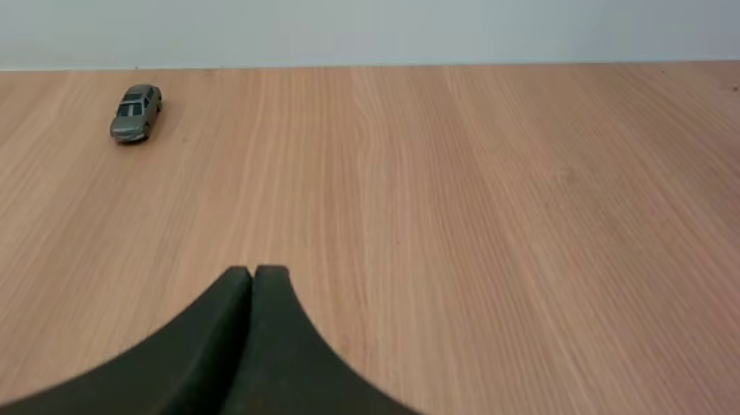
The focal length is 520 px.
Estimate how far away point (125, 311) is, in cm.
26.6
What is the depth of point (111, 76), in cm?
48.0
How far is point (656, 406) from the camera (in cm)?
21.9
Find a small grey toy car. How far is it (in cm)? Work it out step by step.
Location: (133, 121)
Edge pixels: (120, 106), (154, 122)
Apparent size = sqrt((154 - 120)^2 + (122 - 106)^2) = 38 px
Real size: about 2.7 cm
Distance = focal length * real size / apparent size = 520 * 2.7 / 38 = 36.9 cm
